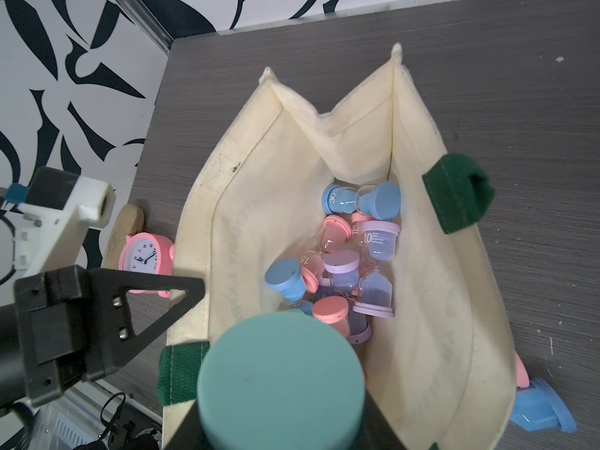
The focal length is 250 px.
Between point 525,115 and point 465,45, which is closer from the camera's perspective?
point 525,115

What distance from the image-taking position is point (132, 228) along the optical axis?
0.501m

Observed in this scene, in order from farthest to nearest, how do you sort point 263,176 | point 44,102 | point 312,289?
point 44,102, point 312,289, point 263,176

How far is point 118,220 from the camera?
20.40 inches

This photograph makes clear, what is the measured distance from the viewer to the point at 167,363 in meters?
0.183

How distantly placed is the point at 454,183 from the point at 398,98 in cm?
6.4

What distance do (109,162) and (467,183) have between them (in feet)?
2.218

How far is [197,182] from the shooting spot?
8.21 inches

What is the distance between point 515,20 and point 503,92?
0.335 ft

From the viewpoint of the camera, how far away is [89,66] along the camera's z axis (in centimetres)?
49.4

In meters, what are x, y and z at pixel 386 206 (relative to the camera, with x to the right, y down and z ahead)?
(0.095, -0.019, 0.282)

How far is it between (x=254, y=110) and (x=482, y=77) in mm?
349

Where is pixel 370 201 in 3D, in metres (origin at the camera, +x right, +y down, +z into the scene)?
(0.079, -0.025, 0.289)

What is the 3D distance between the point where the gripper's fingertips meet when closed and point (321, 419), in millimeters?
42

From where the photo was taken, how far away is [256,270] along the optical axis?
264 mm

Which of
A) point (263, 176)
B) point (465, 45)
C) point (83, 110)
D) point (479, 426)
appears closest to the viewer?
point (479, 426)

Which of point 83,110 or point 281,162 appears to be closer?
point 281,162

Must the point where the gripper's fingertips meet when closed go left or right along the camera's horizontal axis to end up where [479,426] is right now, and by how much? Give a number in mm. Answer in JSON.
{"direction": "right", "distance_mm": 92}

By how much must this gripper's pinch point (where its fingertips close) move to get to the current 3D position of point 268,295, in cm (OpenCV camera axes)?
(-3.2, 2.1, 17.8)

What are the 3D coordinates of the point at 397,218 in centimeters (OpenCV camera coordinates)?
(10.8, -0.6, 28.6)

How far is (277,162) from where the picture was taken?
0.806ft

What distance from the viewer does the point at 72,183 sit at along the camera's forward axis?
0.181 m

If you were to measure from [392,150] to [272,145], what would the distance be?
111 millimetres

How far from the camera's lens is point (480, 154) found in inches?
13.44

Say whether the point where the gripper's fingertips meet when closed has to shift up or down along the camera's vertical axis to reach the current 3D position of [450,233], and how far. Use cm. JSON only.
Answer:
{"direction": "up", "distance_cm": 4.6}

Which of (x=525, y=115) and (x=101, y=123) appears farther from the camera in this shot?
(x=101, y=123)

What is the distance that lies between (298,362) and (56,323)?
16.3 cm
